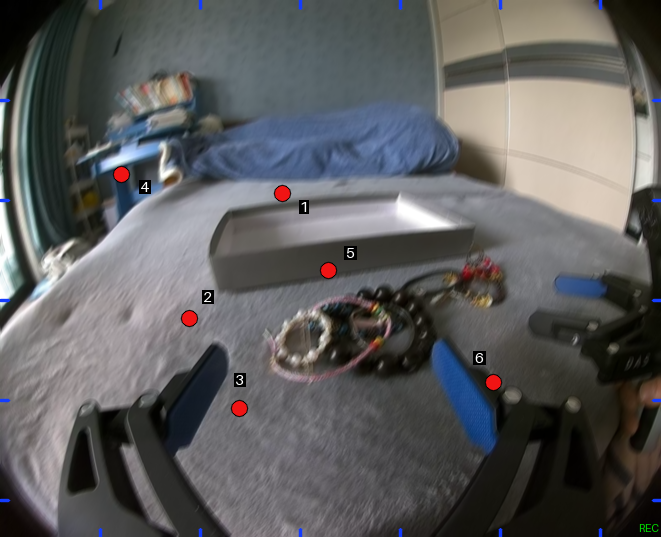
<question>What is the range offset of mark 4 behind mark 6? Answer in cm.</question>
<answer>Around 125.5 cm deeper.</answer>
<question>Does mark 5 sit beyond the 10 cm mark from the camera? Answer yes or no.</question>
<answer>Yes.</answer>
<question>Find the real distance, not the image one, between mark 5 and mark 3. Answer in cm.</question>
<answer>~14.9 cm</answer>
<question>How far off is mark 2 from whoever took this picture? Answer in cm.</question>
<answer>About 18.9 cm from the camera.</answer>
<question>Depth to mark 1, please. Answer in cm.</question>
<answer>Estimated at 64.0 cm.</answer>
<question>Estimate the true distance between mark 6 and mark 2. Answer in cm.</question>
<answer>About 21.2 cm, straight-line.</answer>
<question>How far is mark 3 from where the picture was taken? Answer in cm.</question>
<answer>About 11.7 cm.</answer>
